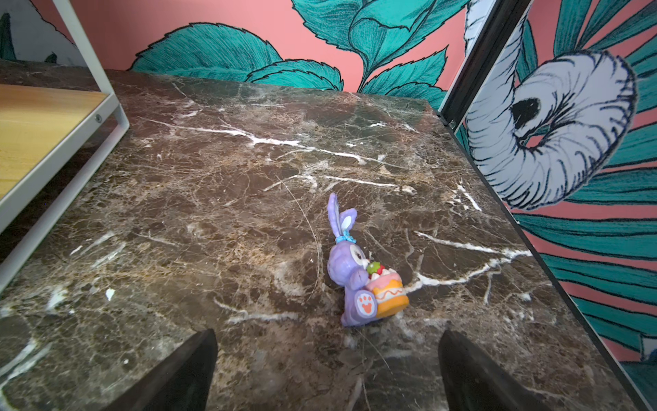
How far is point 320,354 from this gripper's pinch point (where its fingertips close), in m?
0.07

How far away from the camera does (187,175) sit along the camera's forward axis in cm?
23.4

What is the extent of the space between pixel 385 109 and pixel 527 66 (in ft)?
0.64

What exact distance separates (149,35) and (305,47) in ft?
0.74

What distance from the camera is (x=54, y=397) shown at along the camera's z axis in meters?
0.12

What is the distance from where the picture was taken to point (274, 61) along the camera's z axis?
0.37m

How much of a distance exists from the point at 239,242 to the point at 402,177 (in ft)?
0.64

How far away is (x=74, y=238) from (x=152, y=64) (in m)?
0.30

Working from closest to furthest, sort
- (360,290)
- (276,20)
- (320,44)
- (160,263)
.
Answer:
(360,290) < (160,263) < (276,20) < (320,44)

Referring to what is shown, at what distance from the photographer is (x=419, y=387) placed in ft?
0.49

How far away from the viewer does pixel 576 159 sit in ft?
0.86

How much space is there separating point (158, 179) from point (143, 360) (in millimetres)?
153

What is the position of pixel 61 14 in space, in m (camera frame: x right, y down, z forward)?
(-0.220, -0.153, 0.192)

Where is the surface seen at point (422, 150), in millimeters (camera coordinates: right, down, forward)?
(135, -79, 321)

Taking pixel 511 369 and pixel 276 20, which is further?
pixel 276 20

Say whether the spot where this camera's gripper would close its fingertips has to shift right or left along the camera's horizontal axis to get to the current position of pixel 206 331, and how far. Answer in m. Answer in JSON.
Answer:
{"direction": "left", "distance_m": 0.047}

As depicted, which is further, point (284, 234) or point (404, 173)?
point (404, 173)

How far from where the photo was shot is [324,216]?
227 mm

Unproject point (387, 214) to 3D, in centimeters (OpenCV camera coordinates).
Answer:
(6.5, 0.3, 23.8)

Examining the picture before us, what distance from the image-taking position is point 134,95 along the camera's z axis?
309 millimetres

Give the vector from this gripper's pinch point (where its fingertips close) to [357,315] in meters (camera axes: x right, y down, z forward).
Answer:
(0.019, 0.010, 0.049)

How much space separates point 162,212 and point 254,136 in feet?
0.44

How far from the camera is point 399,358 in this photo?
0.16 metres

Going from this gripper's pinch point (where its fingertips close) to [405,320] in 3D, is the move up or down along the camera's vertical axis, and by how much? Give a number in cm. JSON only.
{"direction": "down", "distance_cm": 2.7}

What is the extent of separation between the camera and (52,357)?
13.5cm

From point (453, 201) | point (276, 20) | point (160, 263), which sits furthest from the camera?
point (276, 20)
